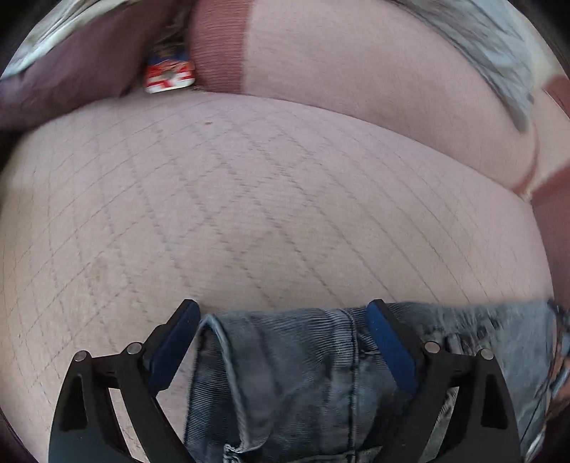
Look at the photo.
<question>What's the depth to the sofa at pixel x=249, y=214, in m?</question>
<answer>Approximately 0.146 metres</answer>
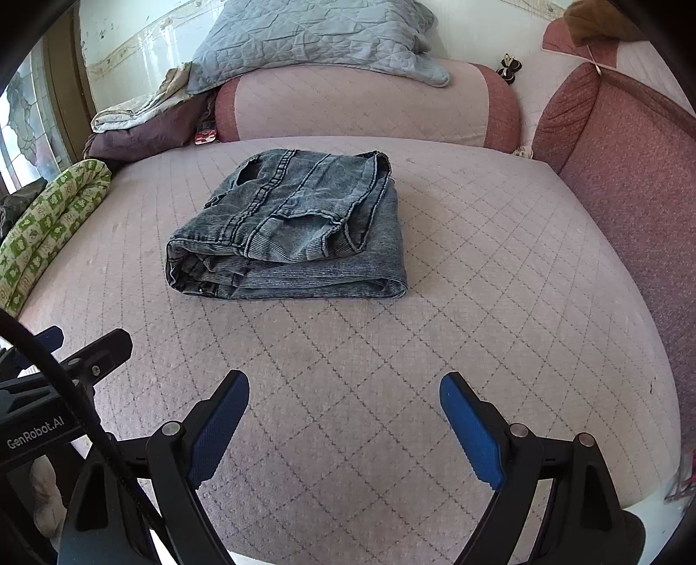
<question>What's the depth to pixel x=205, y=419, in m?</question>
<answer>Approximately 0.075 metres</answer>
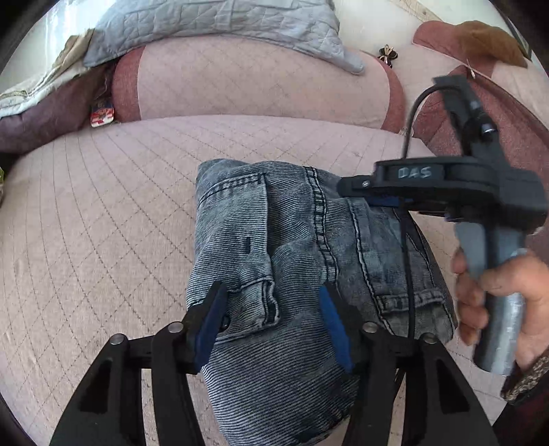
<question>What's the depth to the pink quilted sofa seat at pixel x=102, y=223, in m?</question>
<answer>Approximately 0.172 metres</answer>
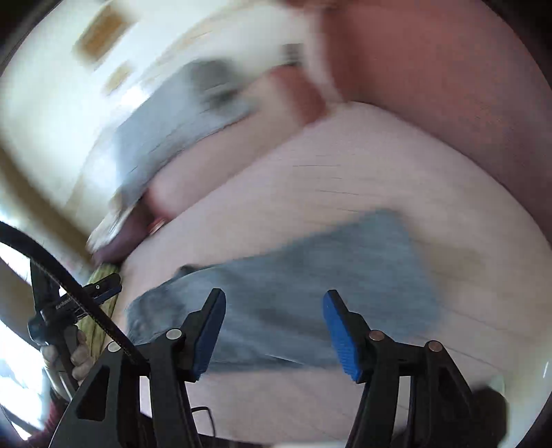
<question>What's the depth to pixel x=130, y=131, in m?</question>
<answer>Approximately 0.670 metres</answer>
